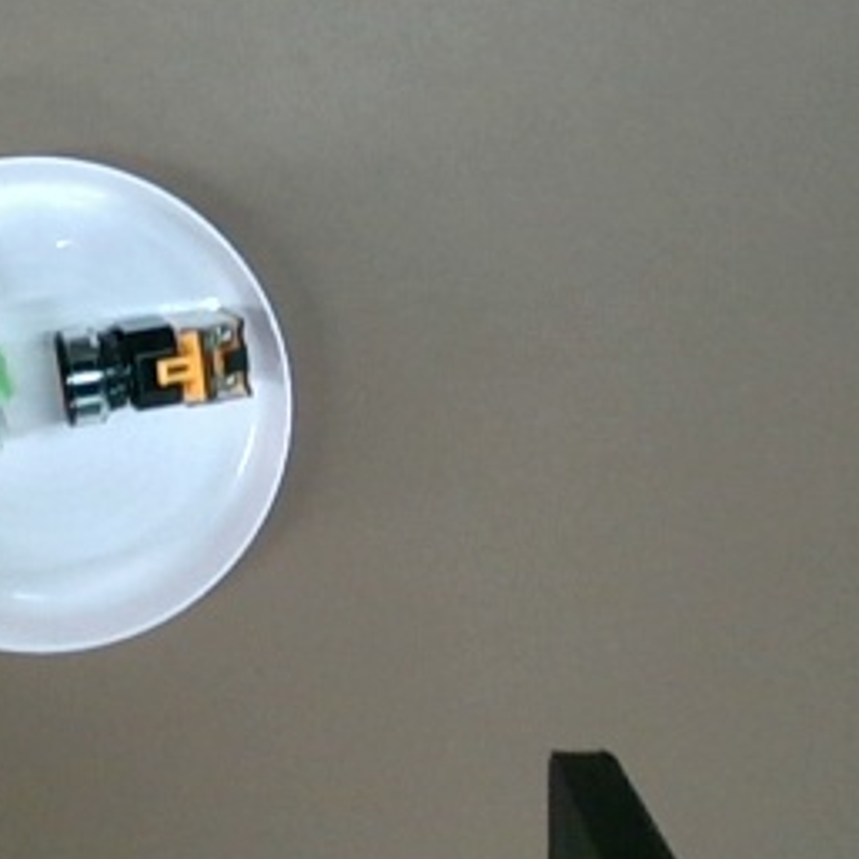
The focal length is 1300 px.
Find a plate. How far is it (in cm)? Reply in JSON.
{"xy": [68, 539], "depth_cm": 49.6}
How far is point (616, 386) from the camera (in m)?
0.50
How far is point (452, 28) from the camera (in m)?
0.48
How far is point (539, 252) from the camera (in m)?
0.49
